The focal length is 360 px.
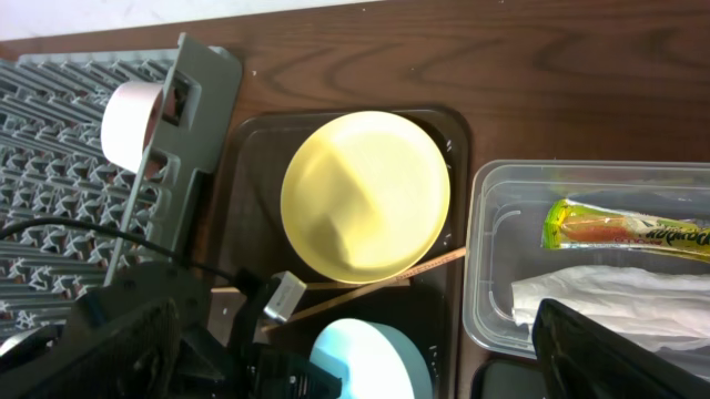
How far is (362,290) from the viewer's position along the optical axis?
372mm

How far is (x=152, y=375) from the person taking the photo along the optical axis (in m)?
0.083

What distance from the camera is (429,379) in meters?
0.327

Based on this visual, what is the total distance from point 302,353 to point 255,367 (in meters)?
0.109

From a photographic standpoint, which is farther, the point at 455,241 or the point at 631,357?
the point at 455,241

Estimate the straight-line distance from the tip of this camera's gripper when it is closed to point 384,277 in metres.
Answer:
0.264

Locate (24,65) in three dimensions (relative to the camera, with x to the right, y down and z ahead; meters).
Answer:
(-0.572, -0.231, 0.625)

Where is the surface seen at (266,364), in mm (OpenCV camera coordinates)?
(-65, 128, 276)

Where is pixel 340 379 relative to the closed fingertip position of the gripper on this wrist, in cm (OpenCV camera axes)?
(-1.0, 12.3, 21.6)

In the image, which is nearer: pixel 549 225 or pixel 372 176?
pixel 549 225

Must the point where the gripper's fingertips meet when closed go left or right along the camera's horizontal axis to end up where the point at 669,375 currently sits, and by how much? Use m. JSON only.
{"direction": "right", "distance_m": 0.053}

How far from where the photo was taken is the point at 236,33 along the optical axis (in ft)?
1.703

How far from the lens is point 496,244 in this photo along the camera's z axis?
1.099 feet

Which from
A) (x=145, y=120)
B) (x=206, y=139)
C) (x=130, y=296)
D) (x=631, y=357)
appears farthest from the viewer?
(x=206, y=139)

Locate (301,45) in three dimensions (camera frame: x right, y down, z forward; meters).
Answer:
(-0.067, -0.201, 0.474)

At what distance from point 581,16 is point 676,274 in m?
0.258

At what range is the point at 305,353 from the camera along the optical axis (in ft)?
1.236

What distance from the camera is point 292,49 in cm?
47.8

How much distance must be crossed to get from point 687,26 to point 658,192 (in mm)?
164

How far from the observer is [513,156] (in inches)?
13.87

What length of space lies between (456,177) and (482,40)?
158 millimetres

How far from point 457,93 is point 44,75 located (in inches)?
27.20

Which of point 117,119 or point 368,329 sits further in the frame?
point 117,119

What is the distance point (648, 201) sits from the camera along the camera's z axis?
11.73 inches

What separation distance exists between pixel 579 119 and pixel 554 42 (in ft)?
0.288

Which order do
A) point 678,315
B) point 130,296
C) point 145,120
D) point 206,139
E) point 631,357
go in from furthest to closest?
point 206,139, point 145,120, point 678,315, point 130,296, point 631,357

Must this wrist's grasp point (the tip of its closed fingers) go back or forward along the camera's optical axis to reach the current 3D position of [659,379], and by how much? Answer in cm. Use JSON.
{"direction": "back", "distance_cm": 3.6}
